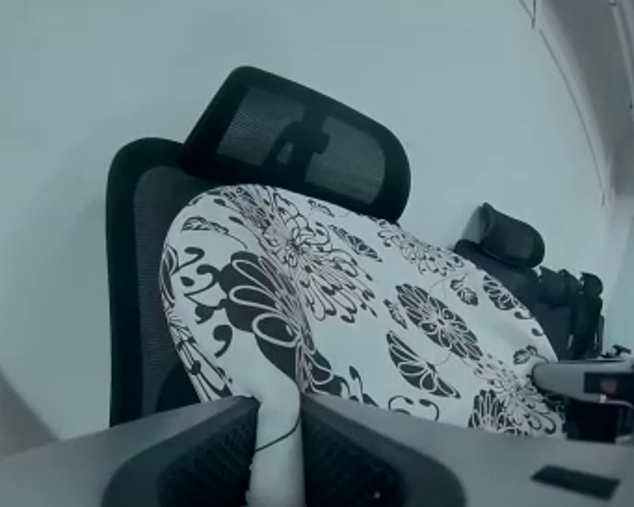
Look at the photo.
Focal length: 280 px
The camera is separated from point (484,327) by 26.2 centimetres.
The front-to-back separation from point (396,331) back to point (402,77) is 15.7 centimetres.
The camera is separated from point (199,337) by 9.9 centimetres.
The distance from the camera to point (439,337) is 22.1 centimetres.
